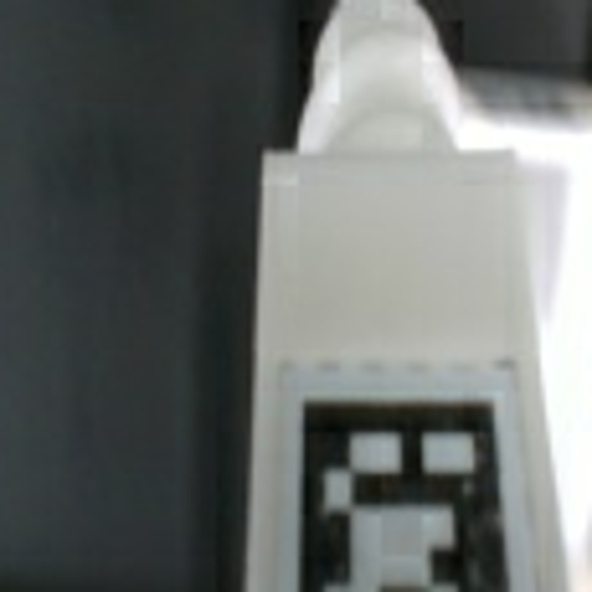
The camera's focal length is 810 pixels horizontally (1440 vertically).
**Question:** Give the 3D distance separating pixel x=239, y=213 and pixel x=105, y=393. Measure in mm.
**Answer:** Roughly 41 millimeters

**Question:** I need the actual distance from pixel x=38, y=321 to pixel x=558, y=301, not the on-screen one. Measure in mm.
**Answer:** Roughly 126 millimeters

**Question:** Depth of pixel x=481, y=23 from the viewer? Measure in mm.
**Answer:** Roughly 188 millimeters

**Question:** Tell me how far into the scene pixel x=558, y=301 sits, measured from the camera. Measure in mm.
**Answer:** Roughly 199 millimeters

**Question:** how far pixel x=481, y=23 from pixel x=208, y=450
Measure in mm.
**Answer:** Roughly 88 millimeters

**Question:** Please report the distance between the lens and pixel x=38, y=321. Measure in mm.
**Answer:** Roughly 196 millimeters

